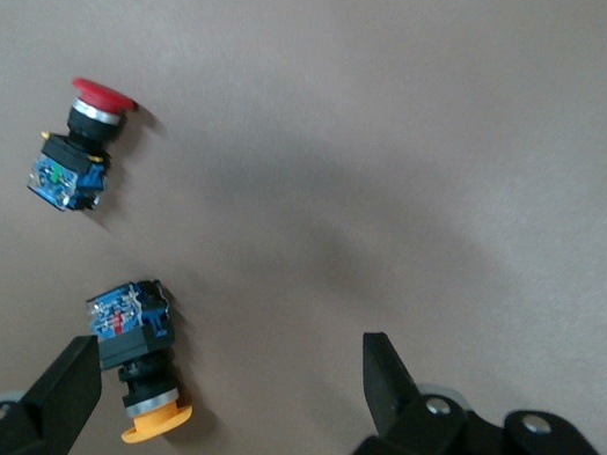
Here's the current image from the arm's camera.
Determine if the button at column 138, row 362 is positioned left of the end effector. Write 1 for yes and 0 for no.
1
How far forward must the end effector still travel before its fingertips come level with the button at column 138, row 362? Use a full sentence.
The approach depth from the fingertips to the button at column 138, row 362 is about 74 mm.
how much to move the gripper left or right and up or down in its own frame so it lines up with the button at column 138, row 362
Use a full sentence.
Aligning the claw with the button at column 138, row 362 in the gripper's frame takes 55 mm to the left and 49 mm down.
